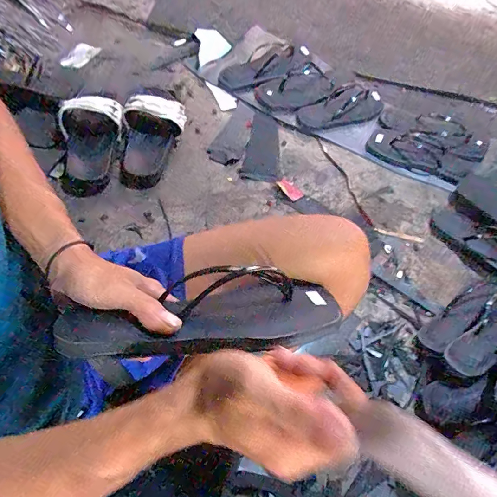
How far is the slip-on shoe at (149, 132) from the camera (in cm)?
77.3
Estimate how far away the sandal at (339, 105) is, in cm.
87.7
